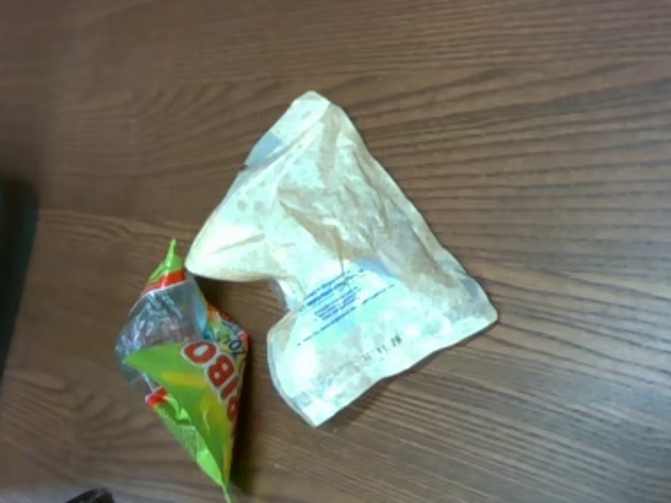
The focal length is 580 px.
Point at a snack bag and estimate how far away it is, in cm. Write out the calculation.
Position in the image: (181, 342)
Edge pixels: (155, 408), (247, 336)
Span in the image = √((247 - 155)² + (408 - 336)²) = 117 px
True span ≈ 8.2 cm
Distance from the camera = focal length · true span / span in the image = 580 · 8.2 / 117 = 40.6 cm
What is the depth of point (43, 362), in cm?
56.4
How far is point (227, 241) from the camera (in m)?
0.390
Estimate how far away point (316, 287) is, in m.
0.341
